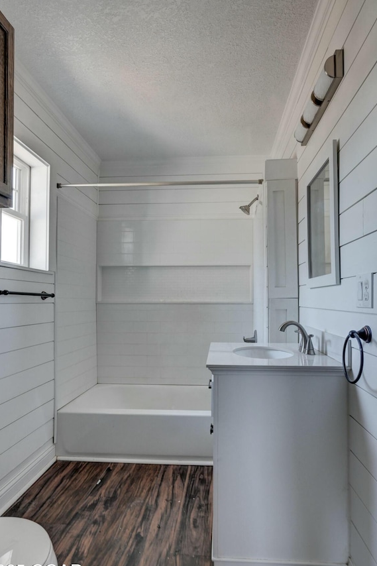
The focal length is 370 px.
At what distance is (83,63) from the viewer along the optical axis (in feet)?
7.19

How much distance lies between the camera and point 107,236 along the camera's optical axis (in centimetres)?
375

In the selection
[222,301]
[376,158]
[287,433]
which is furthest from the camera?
[222,301]

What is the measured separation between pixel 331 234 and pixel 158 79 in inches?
61.5

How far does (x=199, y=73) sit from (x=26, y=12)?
39.4 inches

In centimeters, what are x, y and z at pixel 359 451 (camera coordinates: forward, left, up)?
(139, -64, -63)

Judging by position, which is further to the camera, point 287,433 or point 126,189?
point 126,189

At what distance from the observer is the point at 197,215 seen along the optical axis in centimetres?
370

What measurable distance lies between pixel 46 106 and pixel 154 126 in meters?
0.85

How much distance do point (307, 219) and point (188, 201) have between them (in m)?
1.74

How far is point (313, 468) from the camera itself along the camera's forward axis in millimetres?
1508

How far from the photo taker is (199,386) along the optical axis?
3605mm

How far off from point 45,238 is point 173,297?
57.9 inches

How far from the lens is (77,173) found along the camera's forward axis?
320 centimetres

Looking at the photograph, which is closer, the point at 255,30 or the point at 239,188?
the point at 255,30

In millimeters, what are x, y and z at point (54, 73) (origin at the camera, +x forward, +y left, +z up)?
(2284, 841, 1317)

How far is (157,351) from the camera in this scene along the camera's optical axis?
3.66 m

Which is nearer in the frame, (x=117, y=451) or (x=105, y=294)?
(x=117, y=451)

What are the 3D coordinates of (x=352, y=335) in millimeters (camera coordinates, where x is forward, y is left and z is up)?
(1340, -596, -191)

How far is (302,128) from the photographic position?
6.82 feet

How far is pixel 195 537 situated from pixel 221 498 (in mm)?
463

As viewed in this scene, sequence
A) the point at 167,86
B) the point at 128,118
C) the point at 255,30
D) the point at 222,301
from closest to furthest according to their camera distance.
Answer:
the point at 255,30
the point at 167,86
the point at 128,118
the point at 222,301

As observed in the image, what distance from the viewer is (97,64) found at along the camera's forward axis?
2204 millimetres
